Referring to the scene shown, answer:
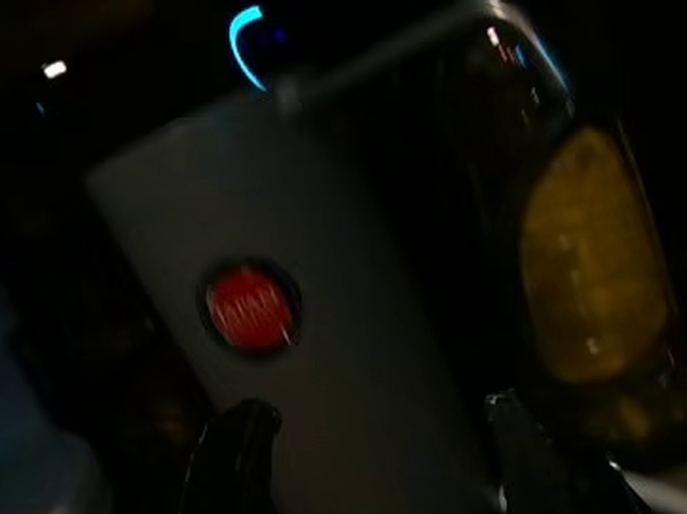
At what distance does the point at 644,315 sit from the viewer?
16.46 inches

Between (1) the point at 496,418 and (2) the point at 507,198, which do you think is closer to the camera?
(1) the point at 496,418

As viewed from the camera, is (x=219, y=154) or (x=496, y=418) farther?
(x=219, y=154)

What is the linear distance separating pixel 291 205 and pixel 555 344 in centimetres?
18.2

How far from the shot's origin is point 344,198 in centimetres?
34.0

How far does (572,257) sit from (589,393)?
7.7cm

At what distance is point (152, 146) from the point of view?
1.044 feet

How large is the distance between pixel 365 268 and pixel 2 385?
220mm

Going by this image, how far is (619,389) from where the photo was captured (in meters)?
0.42

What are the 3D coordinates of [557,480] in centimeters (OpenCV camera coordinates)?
(2.3, 2.4, 8.3)

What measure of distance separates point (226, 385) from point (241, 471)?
0.27m

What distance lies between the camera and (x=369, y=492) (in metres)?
0.35

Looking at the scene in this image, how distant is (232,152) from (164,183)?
0.105ft

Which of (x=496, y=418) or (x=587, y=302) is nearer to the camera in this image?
(x=496, y=418)

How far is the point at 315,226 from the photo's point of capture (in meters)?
0.33

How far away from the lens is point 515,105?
39.0cm

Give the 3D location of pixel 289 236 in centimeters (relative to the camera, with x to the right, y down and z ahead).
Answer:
(-2.2, -0.9, 32.8)

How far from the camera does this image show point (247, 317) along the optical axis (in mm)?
333

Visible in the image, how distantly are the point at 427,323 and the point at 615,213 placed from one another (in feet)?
0.39

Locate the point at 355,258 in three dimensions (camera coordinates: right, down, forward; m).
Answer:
(0.006, 0.001, 0.342)

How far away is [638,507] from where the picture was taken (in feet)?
0.25
